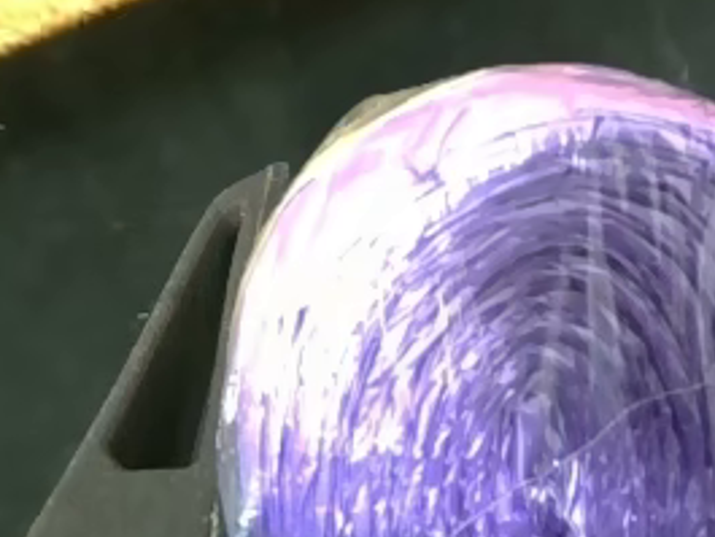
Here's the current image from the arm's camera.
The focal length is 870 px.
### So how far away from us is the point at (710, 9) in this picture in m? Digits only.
0.203

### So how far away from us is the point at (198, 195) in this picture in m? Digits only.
0.210

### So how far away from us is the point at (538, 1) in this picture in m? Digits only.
0.201

